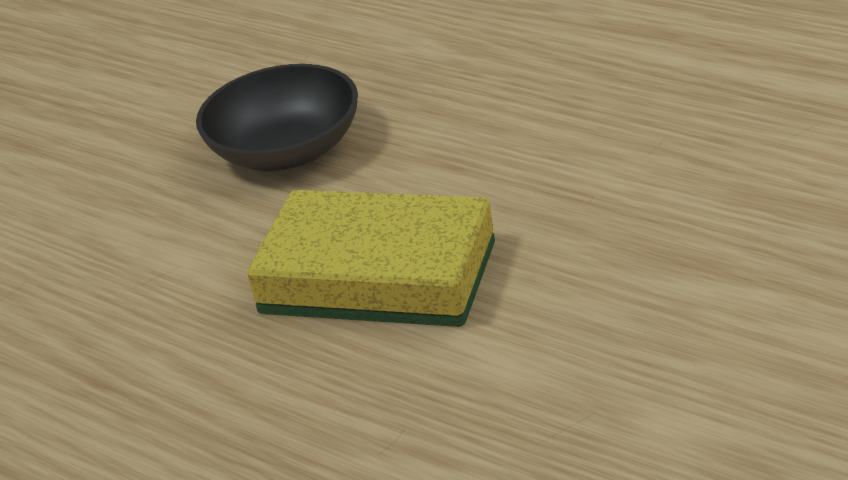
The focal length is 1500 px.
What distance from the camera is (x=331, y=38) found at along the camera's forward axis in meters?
0.937

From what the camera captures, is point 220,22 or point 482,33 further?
point 220,22

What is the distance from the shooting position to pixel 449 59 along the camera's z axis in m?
0.896

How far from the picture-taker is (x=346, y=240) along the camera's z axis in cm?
72.0

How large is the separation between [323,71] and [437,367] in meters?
0.241

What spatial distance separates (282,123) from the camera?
0.857m

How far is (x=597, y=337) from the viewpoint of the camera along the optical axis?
68.0 cm

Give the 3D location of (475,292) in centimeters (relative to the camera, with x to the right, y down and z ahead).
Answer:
(2.4, 2.5, 71.4)

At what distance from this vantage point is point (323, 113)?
0.854 metres

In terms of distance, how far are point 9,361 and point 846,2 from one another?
514 millimetres

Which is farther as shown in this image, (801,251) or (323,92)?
(323,92)

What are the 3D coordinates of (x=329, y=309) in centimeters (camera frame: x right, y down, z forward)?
(-4.5, 3.3, 71.4)

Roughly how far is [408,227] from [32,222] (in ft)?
0.750

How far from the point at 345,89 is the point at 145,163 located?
0.121 m

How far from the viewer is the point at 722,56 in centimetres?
85.5

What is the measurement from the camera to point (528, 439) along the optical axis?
0.635m

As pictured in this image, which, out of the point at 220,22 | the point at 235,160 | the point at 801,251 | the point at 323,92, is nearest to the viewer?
the point at 801,251
